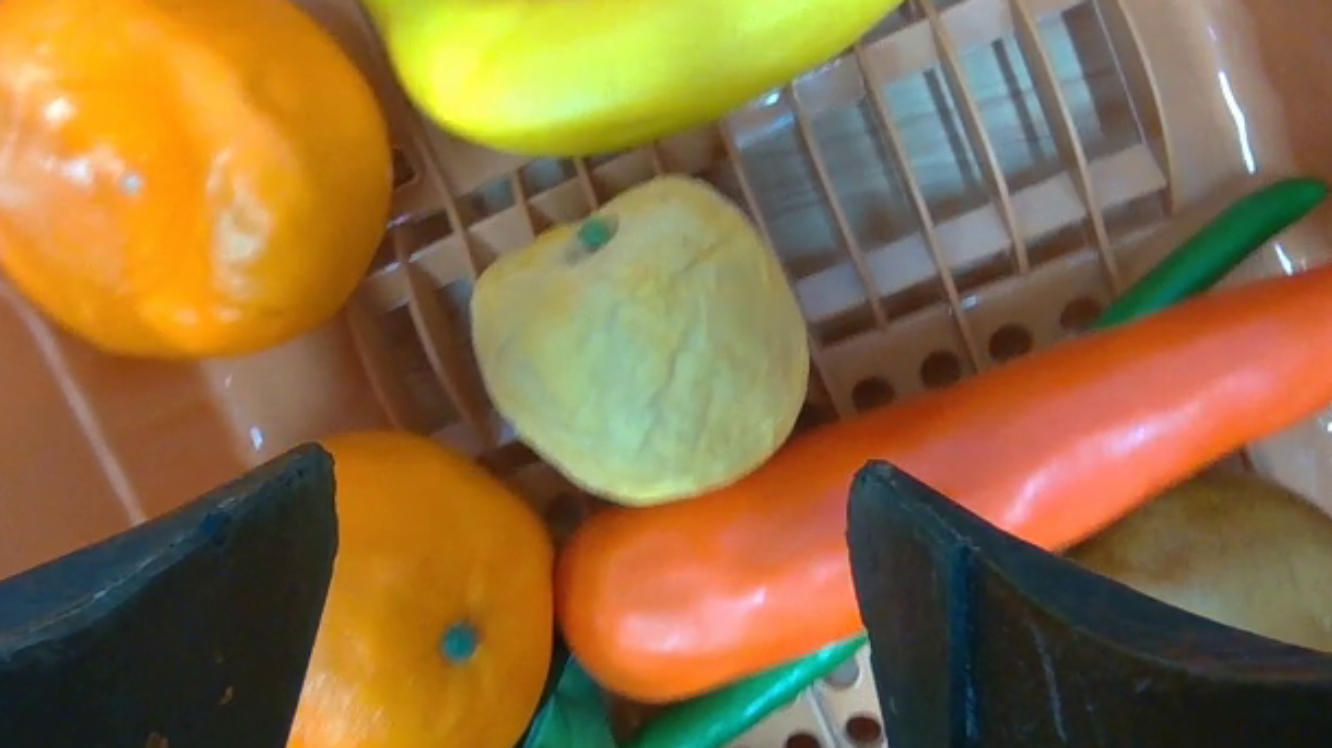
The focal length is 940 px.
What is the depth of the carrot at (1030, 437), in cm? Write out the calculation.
Physical size ~ 3.4 cm
Edges: (1003, 366), (1070, 544)
Apparent size = sqrt((1070 - 1003)**2 + (544 - 366)**2) = 190 px
Distance = focal length * physical size / apparent size = 940 * 3.4 / 190 = 16.8 cm
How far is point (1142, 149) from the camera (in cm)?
19.1
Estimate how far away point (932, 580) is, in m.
0.11
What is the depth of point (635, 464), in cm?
16.6
